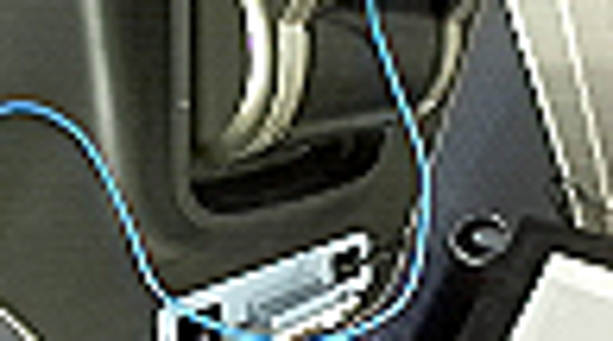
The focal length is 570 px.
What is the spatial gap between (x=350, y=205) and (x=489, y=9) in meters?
0.988

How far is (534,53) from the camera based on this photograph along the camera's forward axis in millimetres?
1493

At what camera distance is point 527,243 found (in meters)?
1.270

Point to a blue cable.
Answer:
[22, 104]

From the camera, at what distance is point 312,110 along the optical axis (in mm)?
322

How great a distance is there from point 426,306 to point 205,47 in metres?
1.223

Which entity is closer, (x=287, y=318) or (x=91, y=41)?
(x=91, y=41)

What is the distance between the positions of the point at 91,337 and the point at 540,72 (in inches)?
57.38

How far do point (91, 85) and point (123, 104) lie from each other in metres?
0.020

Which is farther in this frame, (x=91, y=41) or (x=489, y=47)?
(x=489, y=47)

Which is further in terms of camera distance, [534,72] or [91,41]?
[534,72]

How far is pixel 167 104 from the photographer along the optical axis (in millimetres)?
311

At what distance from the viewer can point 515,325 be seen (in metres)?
1.201

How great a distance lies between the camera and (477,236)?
55.65 inches

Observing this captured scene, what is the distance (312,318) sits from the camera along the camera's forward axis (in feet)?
1.361

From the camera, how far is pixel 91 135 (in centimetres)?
30.9

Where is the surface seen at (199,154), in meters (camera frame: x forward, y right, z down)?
(0.330, -0.063, -0.009)

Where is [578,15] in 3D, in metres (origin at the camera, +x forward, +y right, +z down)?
(1.331, 0.584, -0.334)
